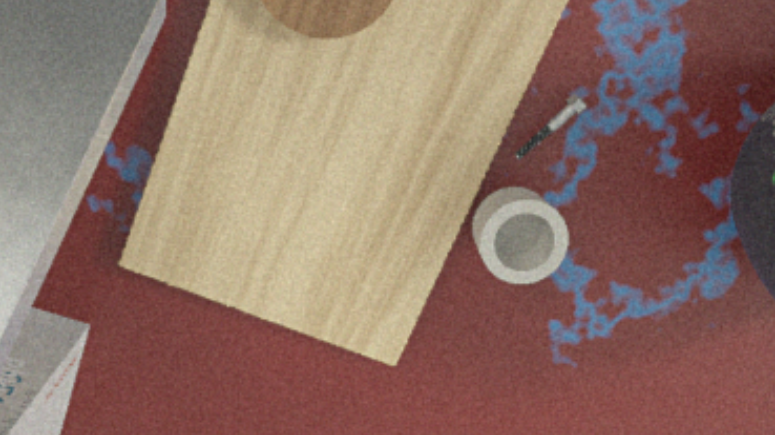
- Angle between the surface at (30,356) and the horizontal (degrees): 90°
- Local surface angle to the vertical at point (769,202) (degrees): 8°
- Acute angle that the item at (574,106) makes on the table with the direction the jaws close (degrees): 43°
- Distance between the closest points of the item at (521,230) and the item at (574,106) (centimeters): 1cm
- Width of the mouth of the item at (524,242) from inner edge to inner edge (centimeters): 2cm
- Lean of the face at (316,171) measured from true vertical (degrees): 90°
